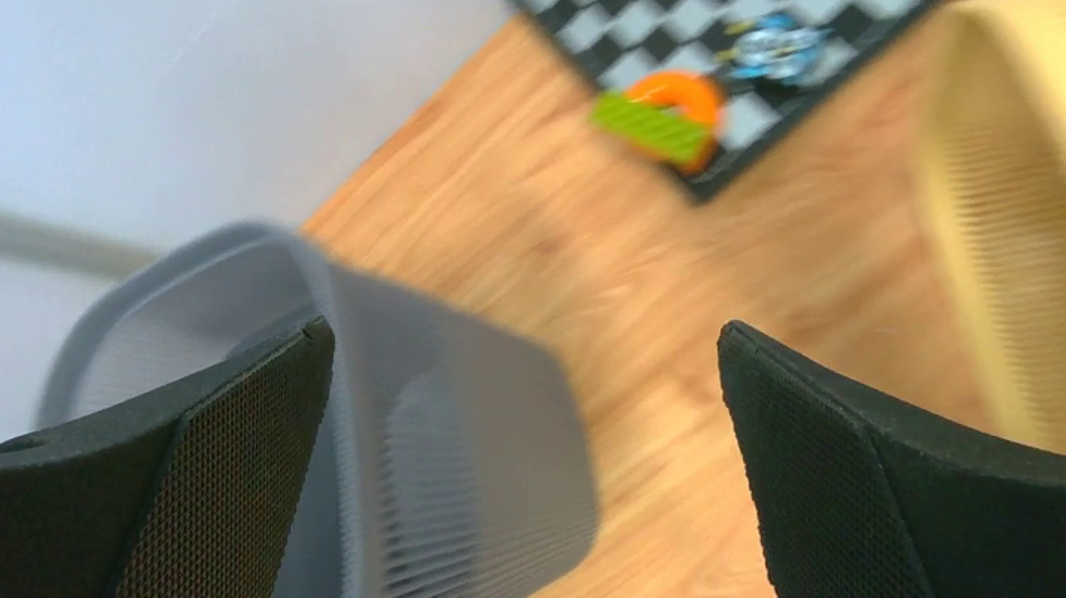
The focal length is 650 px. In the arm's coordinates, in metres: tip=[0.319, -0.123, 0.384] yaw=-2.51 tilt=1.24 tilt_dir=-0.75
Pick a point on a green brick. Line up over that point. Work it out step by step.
Green brick: at (648, 125)
Spot straight below the gripper: (778, 421)
Error right in the picture ≈ -0.068 m
Error up in the picture ≈ 0.225 m
Picture right, in the arm's axes = (cos(yaw), sin(yaw)) = (cos(-2.51), sin(-2.51)) = (-0.807, -0.590)
Picture up, in the arm's axes = (-sin(yaw), cos(yaw)) = (0.590, -0.807)
Move = error right × picture right + error up × picture up = -0.068 × (-0.807, -0.590) + 0.225 × (0.590, -0.807) = (0.188, -0.141) m
Target = tip + move = (0.319, -0.123) + (0.188, -0.141) = (0.507, -0.264) m
Distance to move = √(0.188² + (-0.141)²) = 0.235 m
Lined up to begin with (within 0.02 m)? 0.235 ≥ 0.02, so no
